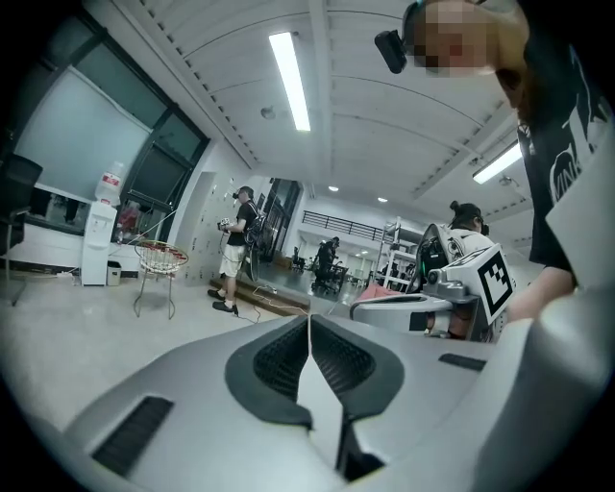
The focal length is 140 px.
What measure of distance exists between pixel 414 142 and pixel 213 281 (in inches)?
158.65

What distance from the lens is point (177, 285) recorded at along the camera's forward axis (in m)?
1.672

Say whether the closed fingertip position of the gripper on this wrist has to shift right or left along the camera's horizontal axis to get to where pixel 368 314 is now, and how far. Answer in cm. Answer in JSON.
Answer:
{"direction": "right", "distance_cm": 4.7}

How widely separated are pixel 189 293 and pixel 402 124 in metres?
3.790

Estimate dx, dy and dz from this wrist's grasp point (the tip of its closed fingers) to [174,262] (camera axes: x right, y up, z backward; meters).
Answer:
(-1.800, -0.184, -1.420)

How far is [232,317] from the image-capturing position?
1658mm

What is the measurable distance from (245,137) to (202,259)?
8.309ft

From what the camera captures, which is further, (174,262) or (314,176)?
(314,176)

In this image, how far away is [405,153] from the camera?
1836 mm

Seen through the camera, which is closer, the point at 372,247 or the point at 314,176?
the point at 314,176

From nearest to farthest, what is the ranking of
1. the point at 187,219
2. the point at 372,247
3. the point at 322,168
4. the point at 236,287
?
1. the point at 187,219
2. the point at 236,287
3. the point at 322,168
4. the point at 372,247

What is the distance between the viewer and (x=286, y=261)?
4.842 m

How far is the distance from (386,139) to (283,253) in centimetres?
424.1

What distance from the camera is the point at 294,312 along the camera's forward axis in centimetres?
220.8

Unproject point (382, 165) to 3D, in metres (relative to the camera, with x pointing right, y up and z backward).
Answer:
(1.382, 1.475, -2.321)

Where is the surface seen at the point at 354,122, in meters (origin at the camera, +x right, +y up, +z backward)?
(0.651, 1.748, -1.650)

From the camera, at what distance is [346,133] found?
1.880m

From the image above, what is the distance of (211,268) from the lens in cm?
237.5

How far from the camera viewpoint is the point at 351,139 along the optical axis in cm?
198.5

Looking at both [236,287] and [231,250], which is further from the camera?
[236,287]

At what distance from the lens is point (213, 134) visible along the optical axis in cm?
203.0

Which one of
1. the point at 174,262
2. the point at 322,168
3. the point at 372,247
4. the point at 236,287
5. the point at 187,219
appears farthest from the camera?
the point at 372,247

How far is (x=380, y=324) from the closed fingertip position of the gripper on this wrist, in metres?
0.059

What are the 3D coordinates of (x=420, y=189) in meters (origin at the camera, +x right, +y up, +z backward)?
(2.305, 1.143, -2.446)

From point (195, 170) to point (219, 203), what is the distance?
2.745ft

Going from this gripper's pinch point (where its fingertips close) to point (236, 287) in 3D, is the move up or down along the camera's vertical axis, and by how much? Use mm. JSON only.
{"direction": "down", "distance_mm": 712}

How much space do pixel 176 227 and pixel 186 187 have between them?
724 mm
